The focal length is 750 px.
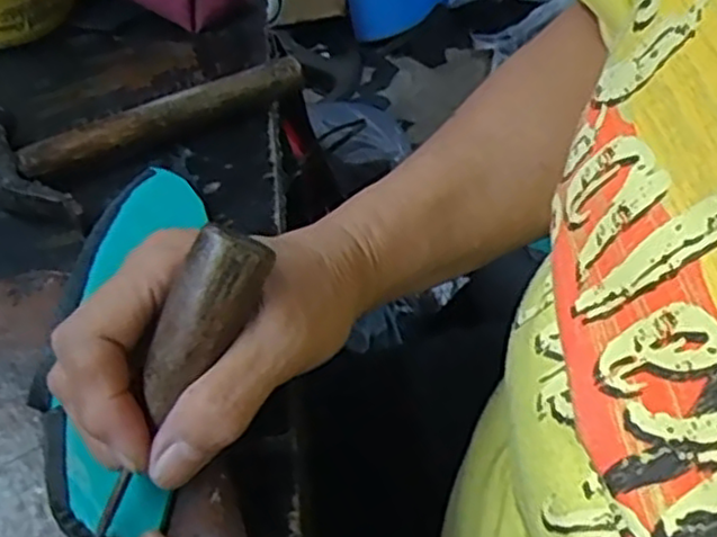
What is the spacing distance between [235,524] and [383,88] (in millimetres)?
1475

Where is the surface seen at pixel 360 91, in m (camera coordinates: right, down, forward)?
(0.005, -0.389, 1.638)

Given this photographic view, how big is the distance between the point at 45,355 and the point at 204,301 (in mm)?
117

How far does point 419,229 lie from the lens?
12.12 inches

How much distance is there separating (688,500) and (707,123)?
8.7 cm

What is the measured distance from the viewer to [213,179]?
15.84 inches

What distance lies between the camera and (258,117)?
436mm

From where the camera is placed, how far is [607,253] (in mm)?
213

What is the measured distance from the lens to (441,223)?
31.3 cm

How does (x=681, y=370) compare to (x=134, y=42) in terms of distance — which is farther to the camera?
(x=134, y=42)

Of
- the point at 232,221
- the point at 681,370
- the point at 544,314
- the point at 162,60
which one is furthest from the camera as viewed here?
the point at 162,60

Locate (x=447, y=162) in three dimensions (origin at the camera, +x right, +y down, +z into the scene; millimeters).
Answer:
(38, -46, 328)

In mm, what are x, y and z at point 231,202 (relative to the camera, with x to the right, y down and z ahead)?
(-67, -35, 389)

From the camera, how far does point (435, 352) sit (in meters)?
0.47

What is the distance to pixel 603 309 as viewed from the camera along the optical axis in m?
0.21

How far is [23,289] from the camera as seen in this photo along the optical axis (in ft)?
1.09

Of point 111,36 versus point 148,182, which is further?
point 111,36

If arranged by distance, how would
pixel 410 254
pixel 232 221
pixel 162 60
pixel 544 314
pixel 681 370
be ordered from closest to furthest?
pixel 681 370, pixel 544 314, pixel 410 254, pixel 232 221, pixel 162 60

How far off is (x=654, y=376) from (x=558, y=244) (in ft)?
0.20

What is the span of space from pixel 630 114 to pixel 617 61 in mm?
24

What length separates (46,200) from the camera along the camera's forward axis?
1.227 ft

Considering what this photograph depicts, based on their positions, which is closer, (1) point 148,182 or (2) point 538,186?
(2) point 538,186

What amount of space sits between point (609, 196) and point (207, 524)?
167mm
